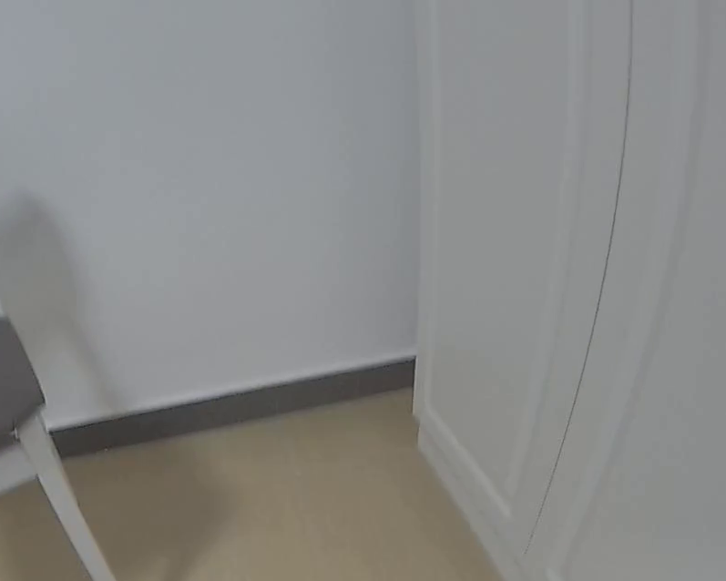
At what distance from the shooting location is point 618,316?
0.428 m

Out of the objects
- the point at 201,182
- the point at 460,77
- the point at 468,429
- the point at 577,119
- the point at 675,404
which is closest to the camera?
the point at 675,404

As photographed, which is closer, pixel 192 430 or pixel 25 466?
pixel 25 466

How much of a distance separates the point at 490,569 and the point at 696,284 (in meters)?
0.559

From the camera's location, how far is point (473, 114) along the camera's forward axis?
1.996ft

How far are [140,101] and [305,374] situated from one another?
2.151ft

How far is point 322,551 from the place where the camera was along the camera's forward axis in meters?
0.704

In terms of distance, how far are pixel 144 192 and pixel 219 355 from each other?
0.371 metres

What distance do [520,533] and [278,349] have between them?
626 millimetres

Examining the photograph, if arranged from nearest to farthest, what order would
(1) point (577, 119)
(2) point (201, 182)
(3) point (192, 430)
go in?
(1) point (577, 119) → (2) point (201, 182) → (3) point (192, 430)

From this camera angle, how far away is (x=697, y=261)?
0.342 meters

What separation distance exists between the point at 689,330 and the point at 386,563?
0.573 metres

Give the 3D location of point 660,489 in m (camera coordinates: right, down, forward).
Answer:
(0.280, 0.163, 0.377)

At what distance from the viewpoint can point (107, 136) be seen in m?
0.768

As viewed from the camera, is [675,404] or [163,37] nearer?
[675,404]

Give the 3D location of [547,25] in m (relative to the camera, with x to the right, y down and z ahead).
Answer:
(0.187, -0.268, 0.453)

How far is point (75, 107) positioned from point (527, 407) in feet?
2.806

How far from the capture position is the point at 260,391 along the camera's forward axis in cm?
103.1

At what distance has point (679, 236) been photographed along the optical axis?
0.356 m

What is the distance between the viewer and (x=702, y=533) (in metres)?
0.327

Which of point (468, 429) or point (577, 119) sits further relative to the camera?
point (468, 429)

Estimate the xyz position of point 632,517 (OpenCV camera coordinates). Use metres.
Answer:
(0.276, 0.206, 0.406)

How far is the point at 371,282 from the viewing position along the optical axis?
41.11 inches
